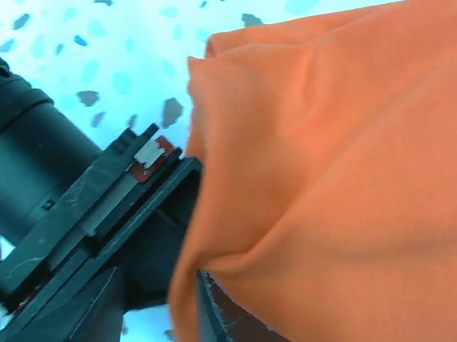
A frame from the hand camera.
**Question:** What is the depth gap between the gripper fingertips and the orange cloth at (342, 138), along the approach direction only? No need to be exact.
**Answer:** 0.05 meters.

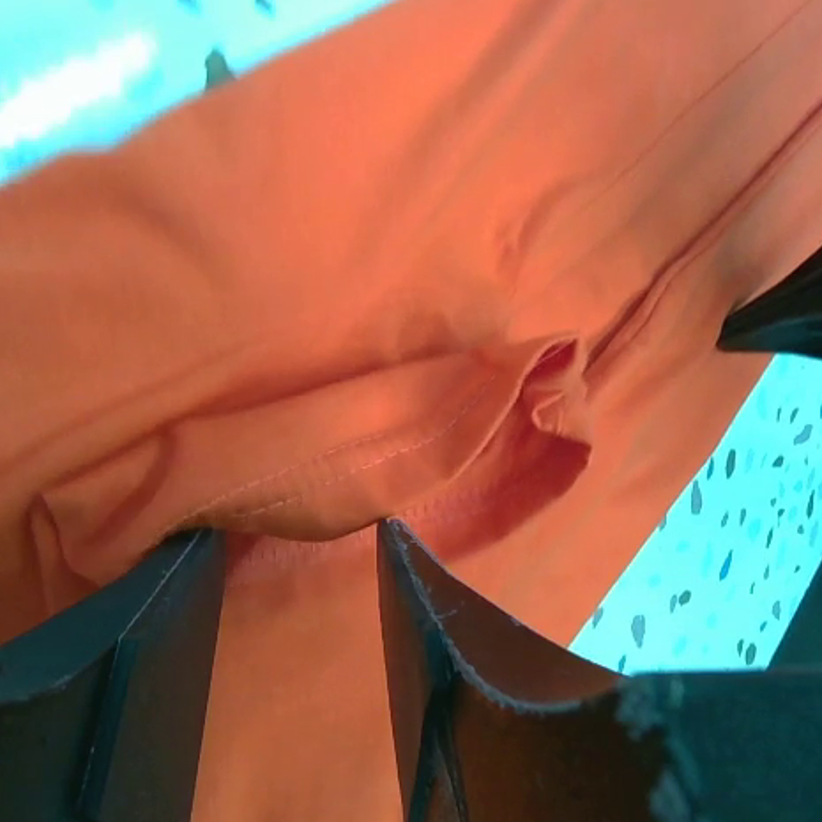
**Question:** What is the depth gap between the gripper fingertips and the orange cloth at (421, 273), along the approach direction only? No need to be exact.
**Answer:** 0.08 meters.

